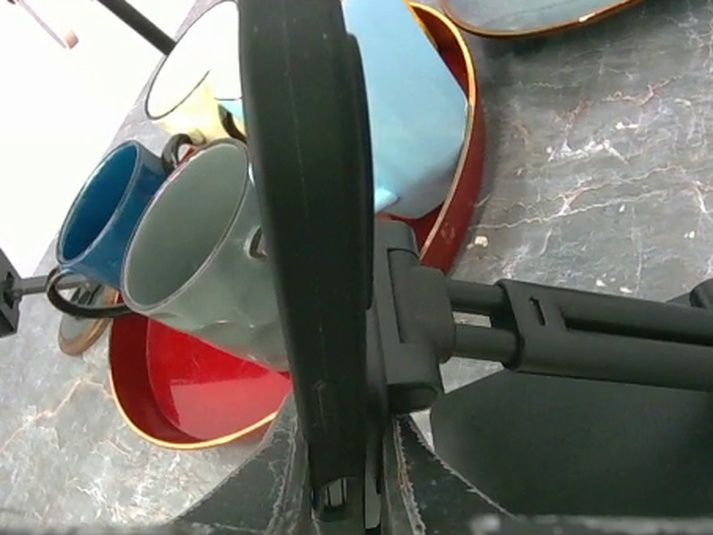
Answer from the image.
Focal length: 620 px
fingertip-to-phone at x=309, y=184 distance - 8.7 centimetres
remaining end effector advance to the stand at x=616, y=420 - 2.4 centimetres
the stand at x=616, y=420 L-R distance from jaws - right by 8.5 centimetres
